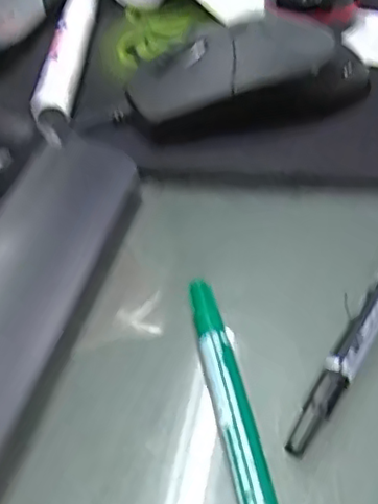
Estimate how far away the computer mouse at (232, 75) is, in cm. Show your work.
Edge pixels: (125, 96), (357, 57)
Actual size ~ 10.7 cm
Size in pixels = sqrt((357 - 125)**2 + (96 - 57)**2) = 235 px
Focal length ~ 670 px
Distance = focal length * actual size / size in pixels = 670 * 10.7 / 235 = 30.5 cm
